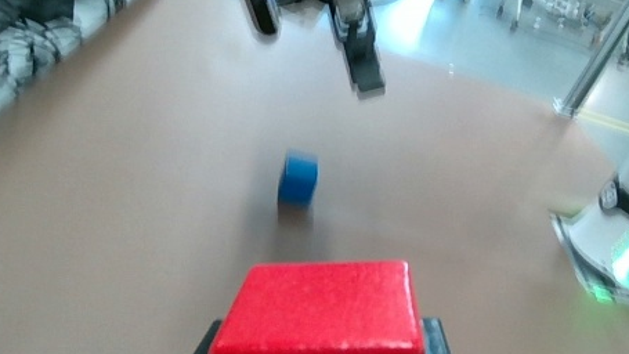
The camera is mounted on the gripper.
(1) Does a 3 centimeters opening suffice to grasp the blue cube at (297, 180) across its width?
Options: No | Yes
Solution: No
